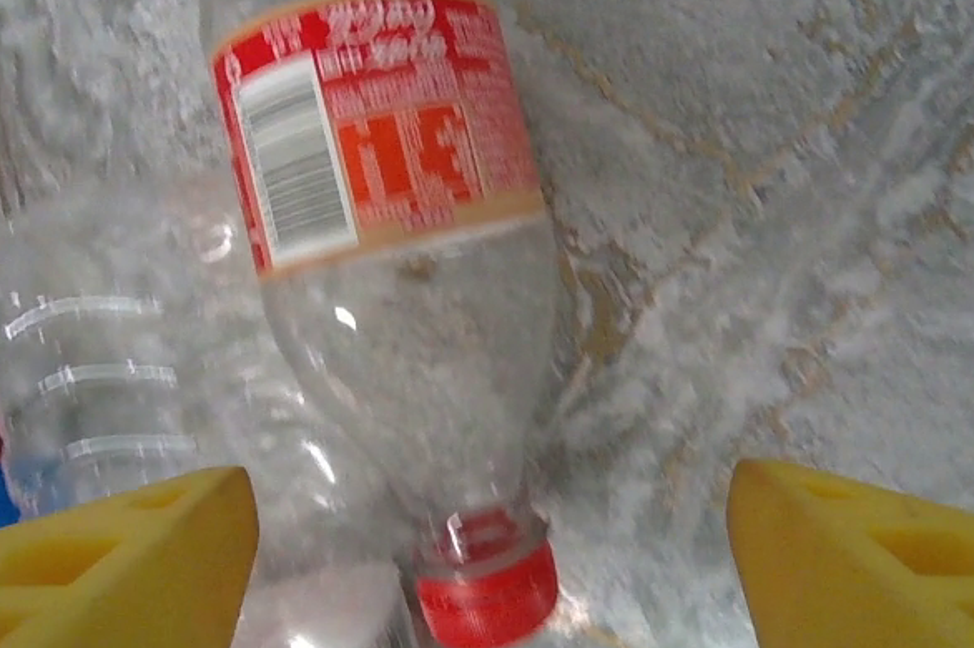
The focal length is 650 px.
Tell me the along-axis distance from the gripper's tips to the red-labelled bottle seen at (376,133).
Approximately 0.039 meters.
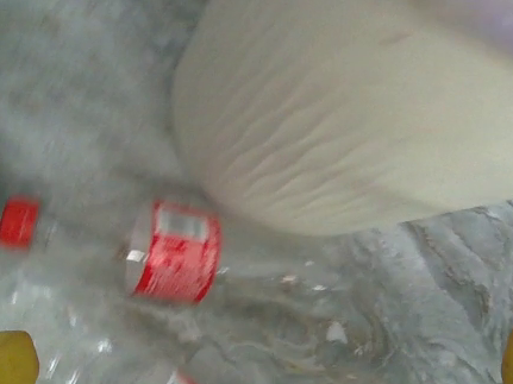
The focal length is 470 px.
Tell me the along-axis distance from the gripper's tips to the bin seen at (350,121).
Approximately 0.134 meters.
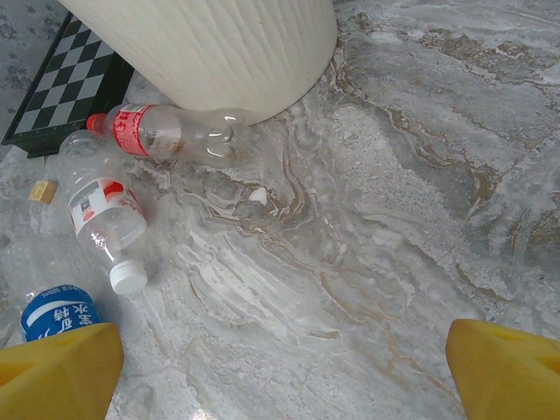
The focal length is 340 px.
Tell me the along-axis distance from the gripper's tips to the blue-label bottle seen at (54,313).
Approximately 0.174 meters.
